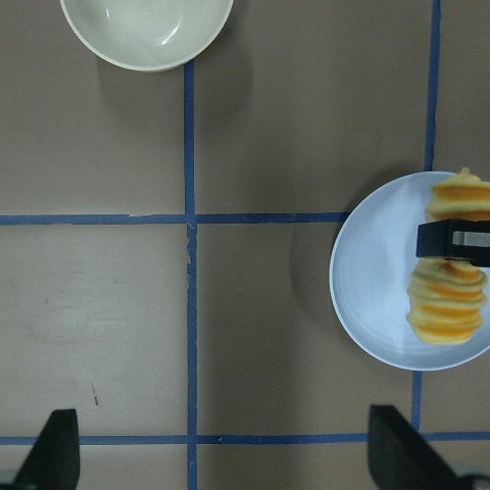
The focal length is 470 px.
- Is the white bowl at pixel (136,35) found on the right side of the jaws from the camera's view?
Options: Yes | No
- No
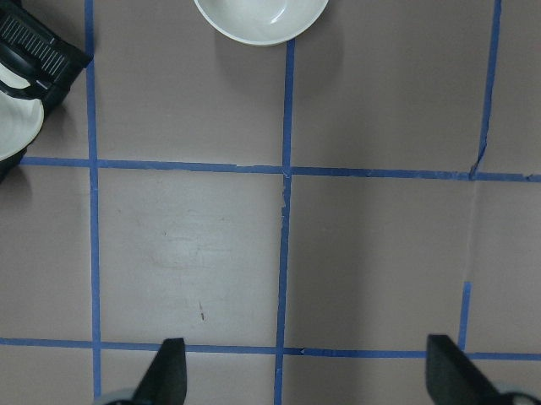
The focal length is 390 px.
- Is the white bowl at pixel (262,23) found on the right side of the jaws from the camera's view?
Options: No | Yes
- No
